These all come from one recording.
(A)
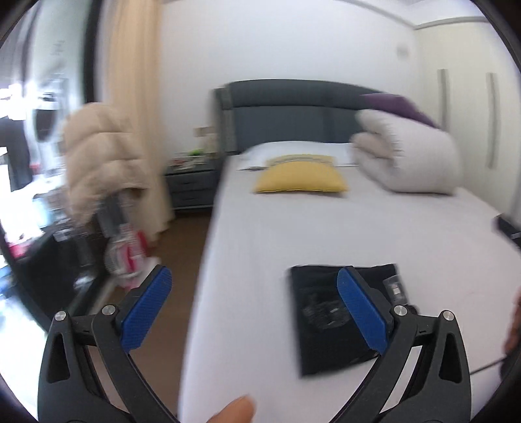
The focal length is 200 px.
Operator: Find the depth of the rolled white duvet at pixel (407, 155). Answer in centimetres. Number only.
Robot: 68.4
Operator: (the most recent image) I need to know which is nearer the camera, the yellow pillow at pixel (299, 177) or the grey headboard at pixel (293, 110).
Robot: yellow pillow
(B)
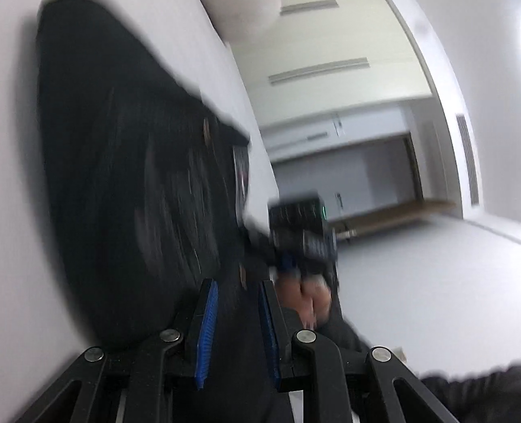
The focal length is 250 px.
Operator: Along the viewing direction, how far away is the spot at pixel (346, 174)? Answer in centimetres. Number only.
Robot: 290.3
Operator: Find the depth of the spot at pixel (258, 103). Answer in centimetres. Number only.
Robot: 239.9
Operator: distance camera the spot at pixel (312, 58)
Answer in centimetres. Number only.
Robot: 226.5
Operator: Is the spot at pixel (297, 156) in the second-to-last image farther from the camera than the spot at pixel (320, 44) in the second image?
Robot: No
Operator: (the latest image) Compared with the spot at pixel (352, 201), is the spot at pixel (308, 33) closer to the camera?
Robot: Yes
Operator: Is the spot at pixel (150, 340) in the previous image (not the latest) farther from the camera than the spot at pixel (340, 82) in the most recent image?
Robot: No
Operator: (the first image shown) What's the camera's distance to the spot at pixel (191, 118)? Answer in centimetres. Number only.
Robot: 169.0
